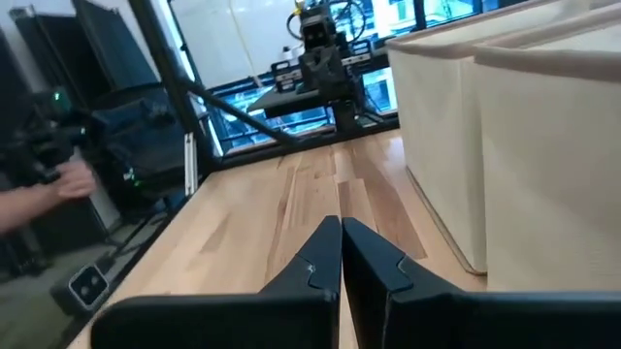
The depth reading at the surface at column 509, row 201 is two hundred sixteen millimetres.
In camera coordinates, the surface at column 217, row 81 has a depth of three thousand five hundred one millimetres.
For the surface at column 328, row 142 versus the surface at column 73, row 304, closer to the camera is the surface at column 73, row 304.
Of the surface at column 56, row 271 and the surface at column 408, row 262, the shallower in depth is the surface at column 408, row 262.
